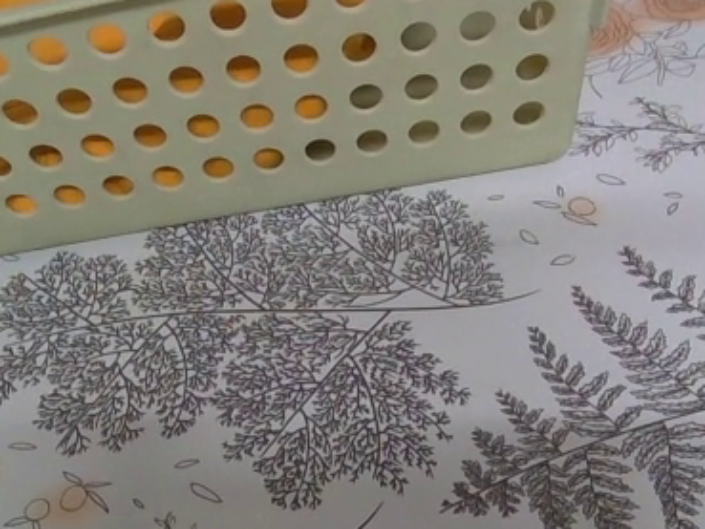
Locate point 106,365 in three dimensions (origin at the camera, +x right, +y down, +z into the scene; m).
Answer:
(-0.068, 0.028, 0.200)

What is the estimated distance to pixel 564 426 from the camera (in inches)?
6.83

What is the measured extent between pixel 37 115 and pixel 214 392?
0.287 feet

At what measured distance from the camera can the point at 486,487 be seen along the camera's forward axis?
6.52 inches

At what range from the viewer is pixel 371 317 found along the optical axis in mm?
201

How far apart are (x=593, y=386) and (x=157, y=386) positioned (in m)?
0.110

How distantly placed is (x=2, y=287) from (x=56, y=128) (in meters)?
0.060

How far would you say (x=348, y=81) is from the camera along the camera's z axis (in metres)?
0.196

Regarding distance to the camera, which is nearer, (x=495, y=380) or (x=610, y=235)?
(x=495, y=380)

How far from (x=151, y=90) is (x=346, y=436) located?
100mm

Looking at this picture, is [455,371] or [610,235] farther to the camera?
[610,235]

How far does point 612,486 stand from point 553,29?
11.1cm

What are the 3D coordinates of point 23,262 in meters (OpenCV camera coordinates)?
(-0.104, -0.001, 0.231)

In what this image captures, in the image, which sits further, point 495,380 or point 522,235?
point 522,235

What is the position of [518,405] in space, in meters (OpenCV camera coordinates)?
(0.039, 0.034, 0.178)

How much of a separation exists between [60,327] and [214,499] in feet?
0.249

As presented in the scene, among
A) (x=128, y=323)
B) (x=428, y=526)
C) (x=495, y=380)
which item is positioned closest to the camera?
(x=428, y=526)

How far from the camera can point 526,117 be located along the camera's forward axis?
0.710ft

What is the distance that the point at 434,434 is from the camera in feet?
0.578

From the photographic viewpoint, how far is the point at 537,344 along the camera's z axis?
0.189 metres

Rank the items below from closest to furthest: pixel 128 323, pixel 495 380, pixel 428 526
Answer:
pixel 428 526, pixel 495 380, pixel 128 323

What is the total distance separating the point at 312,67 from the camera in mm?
193

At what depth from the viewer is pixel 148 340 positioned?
20.5 centimetres
